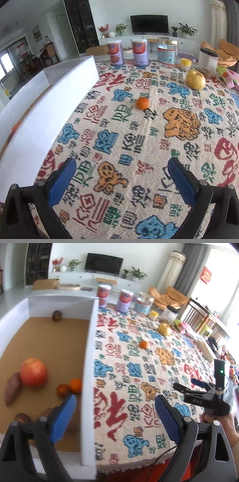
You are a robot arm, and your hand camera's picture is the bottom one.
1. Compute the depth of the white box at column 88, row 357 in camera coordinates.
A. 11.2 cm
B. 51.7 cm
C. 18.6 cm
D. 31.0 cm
C.
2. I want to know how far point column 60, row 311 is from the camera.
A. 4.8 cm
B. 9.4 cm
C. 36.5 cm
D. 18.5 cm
C.
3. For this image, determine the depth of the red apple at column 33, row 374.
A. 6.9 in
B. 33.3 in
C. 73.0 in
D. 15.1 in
A.
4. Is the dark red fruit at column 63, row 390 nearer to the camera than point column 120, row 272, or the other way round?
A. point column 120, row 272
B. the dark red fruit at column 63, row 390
B.
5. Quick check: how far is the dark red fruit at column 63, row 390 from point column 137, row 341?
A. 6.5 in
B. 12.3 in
B.
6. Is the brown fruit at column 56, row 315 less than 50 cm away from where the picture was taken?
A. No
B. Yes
B.
